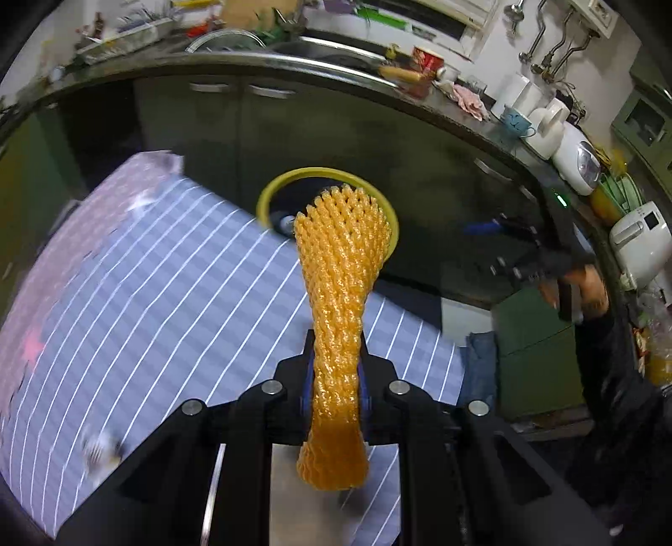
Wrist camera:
Is it pixel (158, 124) or pixel (186, 252) that's closer to the camera? Use a full sentence.
In this photo, of pixel (158, 124) and pixel (186, 252), the one closer to the camera is pixel (186, 252).
please estimate depth for the checked tablecloth near (176, 294)
Use a full sentence.
The distance from the camera to the checked tablecloth near (176, 294) is 0.240m.
Is pixel (303, 57) or pixel (162, 366) the nearer one? Use a full sentence.
Of pixel (303, 57) and pixel (162, 366), the camera is closer to pixel (162, 366).
Pixel (204, 260) — depth? Use a full sentence.
In this image, the depth of pixel (204, 260) is roughly 0.267m.
I'd like the distance from the camera to pixel (122, 379). Use a full sentence.
Measured from the camera, pixel (122, 379) is 0.180m away.
